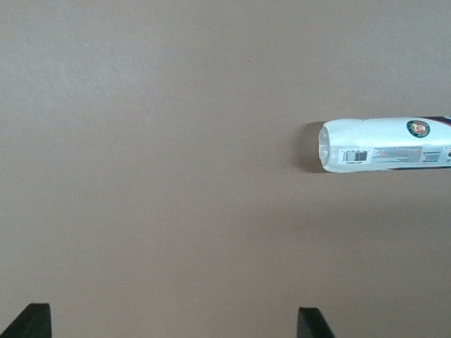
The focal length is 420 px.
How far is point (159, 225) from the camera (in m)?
0.65
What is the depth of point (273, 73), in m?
0.61
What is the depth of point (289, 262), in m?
0.65
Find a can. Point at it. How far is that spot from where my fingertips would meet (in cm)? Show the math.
Where the fingertips would meet: at (175, 331), depth ≈ 16.4 cm
Can: at (406, 142), depth ≈ 55.2 cm
Forward = object depth - fingertip depth = 55.2 - 16.4 = 38.8 cm
Right of the fingertips ≈ 28.1 cm
Down from the fingertips ≈ -10.3 cm
Total distance = √(forward² + right² + down²) = √(38.8² + 28.1² + (-10.3)²) = 49.0 cm
